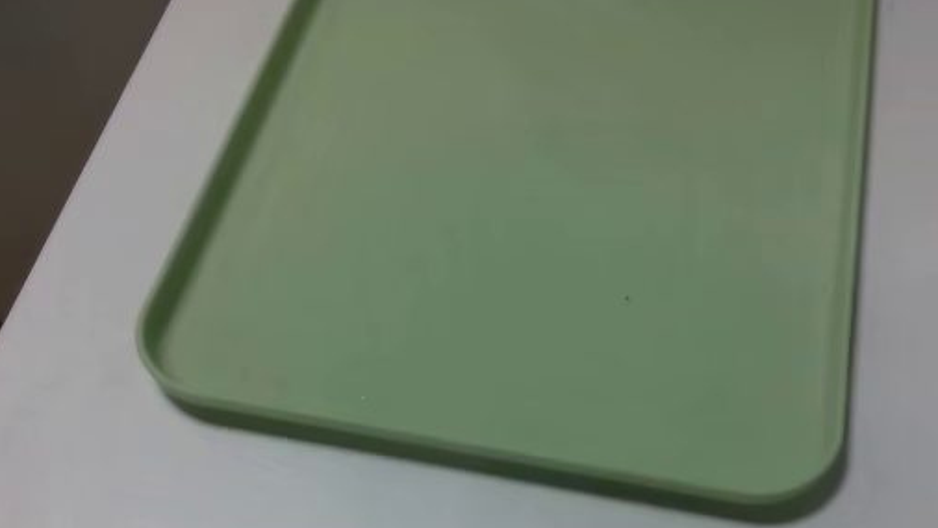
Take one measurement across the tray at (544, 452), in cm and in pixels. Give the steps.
Real size ≈ 25.6 cm
Edge pixels: (200, 207), (856, 252)
Size in pixels = sqrt((856 - 200)^2 + (252 - 207)^2) = 658 px
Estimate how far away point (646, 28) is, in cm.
51.1
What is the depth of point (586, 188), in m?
0.457
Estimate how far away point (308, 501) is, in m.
0.379
